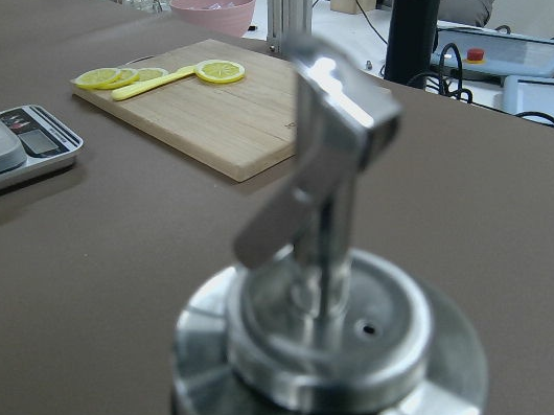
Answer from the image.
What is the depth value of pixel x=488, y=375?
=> 26.5 cm
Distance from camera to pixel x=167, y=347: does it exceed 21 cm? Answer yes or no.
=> yes
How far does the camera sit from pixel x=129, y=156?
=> 47.6 cm
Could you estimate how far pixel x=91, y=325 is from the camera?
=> 29.6 cm
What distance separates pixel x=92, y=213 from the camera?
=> 39.5 cm
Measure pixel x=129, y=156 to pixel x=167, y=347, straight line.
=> 25.0 cm
